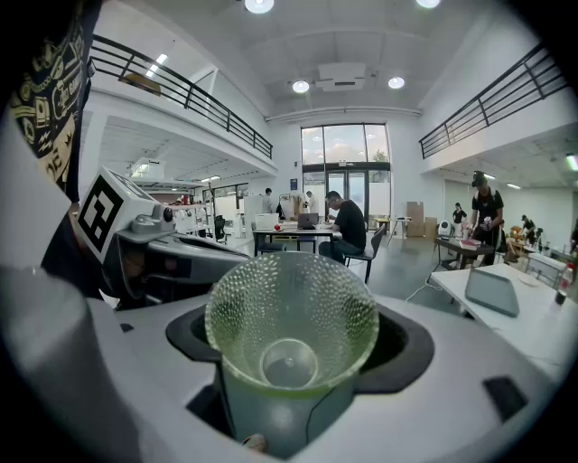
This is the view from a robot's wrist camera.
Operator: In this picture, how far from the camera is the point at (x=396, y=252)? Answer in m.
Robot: 2.80m
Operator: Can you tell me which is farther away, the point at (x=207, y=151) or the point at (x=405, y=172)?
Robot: the point at (x=405, y=172)
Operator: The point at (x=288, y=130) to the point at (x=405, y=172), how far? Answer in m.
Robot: 4.97m
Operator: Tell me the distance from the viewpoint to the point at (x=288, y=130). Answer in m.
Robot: 5.09m
